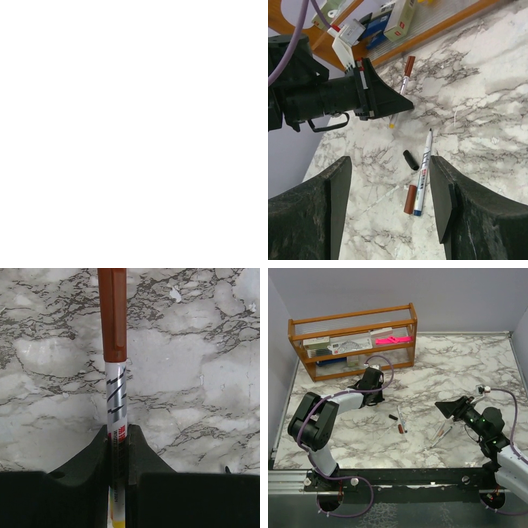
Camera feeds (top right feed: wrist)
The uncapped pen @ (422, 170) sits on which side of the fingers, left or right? Right
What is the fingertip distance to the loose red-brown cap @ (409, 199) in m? ~0.214 m
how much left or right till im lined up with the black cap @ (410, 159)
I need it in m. Right 0.022 m
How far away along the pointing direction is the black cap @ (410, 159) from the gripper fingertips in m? ~0.124 m
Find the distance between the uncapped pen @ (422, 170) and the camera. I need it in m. ~0.349 m
